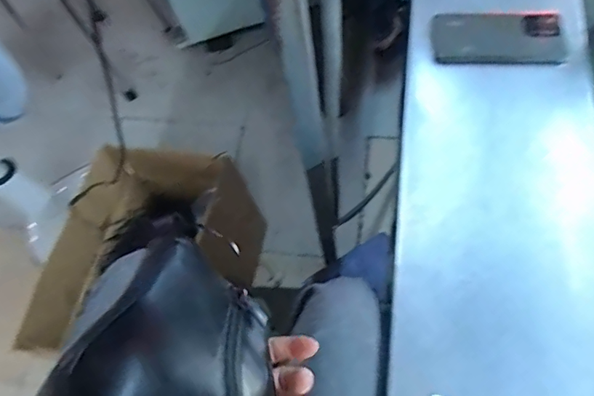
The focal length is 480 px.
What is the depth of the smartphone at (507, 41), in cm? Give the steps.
Edges: (429, 38), (564, 38)
Real size across the line of sight: about 17.8 cm
Size in pixels = 564 - 429 = 135 px
Depth = focal length * real size / size in pixels = 480 * 17.8 / 135 = 63.3 cm
